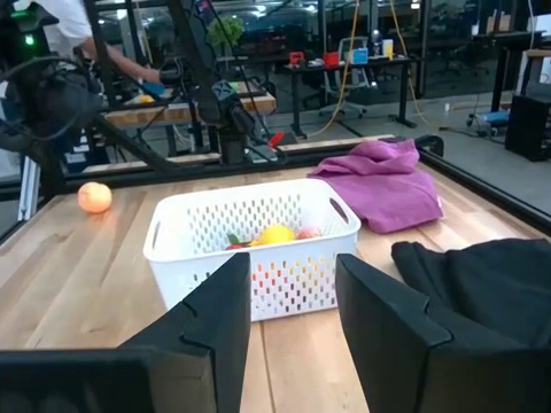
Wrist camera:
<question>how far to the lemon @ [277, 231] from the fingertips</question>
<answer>29.2 centimeters</answer>
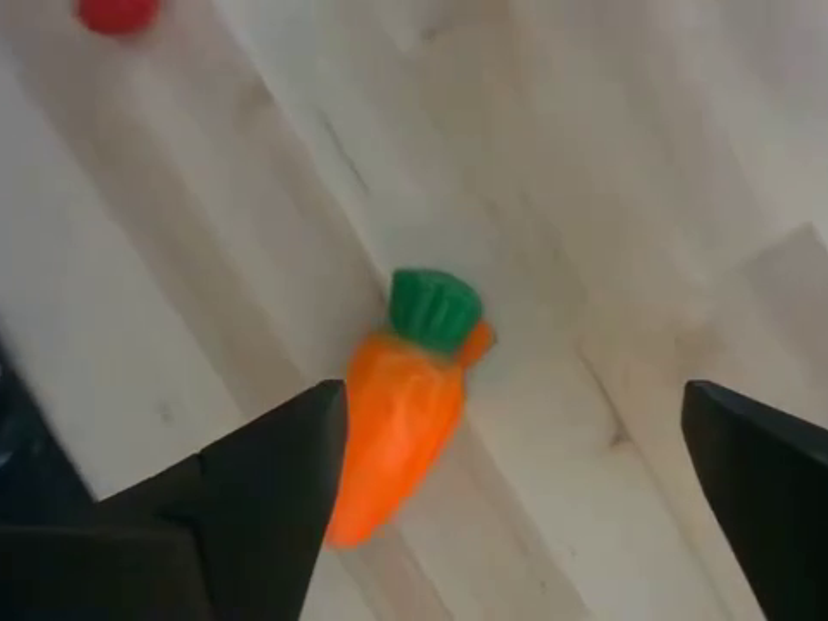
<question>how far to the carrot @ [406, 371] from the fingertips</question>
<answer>6.7 centimeters</answer>
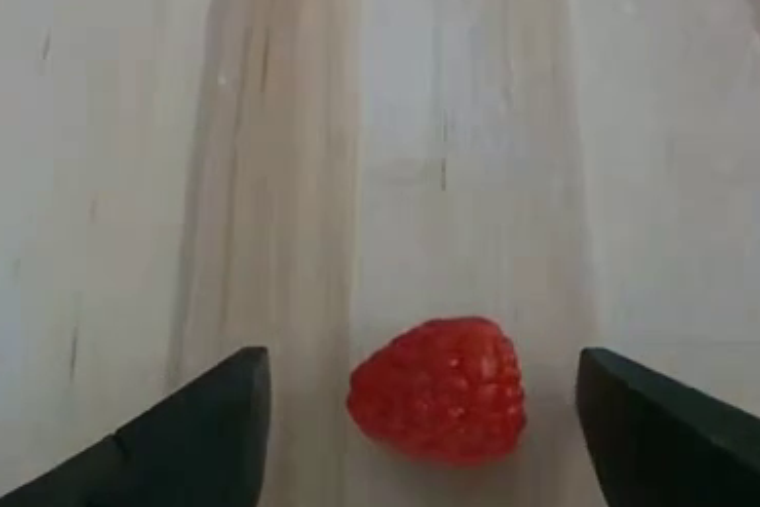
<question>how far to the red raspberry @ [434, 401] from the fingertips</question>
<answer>0.8 centimeters</answer>
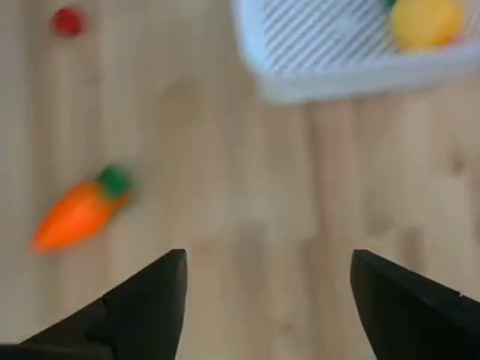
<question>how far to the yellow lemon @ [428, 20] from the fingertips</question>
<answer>28.8 centimeters</answer>
